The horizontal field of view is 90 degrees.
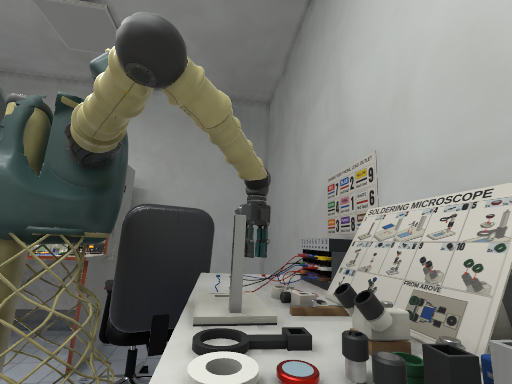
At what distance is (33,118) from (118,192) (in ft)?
1.118

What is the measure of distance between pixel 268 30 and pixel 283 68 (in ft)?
1.592

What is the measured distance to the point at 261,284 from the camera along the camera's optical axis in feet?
3.020

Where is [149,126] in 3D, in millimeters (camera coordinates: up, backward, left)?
(746, -2918, 1213)

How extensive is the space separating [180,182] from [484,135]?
2.665m

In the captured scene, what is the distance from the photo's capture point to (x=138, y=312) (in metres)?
1.206

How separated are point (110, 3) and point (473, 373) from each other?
8.659 feet

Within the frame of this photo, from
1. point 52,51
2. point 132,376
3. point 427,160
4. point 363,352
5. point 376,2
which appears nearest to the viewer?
point 363,352

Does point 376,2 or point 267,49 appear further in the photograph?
point 267,49

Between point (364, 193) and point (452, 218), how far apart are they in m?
0.473

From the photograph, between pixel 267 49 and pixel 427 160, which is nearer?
pixel 427 160

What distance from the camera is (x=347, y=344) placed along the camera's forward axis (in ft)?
0.947

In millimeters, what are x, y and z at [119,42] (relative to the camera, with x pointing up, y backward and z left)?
(234, -401, 214)

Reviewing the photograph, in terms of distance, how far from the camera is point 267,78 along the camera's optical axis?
2.702 meters

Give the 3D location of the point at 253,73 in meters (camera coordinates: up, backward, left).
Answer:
(1.218, -2.632, 0.026)

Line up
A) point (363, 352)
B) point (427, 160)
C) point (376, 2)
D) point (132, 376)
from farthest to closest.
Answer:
1. point (132, 376)
2. point (376, 2)
3. point (427, 160)
4. point (363, 352)

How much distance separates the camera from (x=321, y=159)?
4.648 ft

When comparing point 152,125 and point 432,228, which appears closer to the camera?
point 432,228

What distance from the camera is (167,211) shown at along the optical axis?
1.280 m

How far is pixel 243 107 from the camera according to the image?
313.9 centimetres

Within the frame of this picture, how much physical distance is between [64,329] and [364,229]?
295.7cm

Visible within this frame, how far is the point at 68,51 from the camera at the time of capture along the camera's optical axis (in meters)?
2.440

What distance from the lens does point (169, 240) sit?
4.192 feet
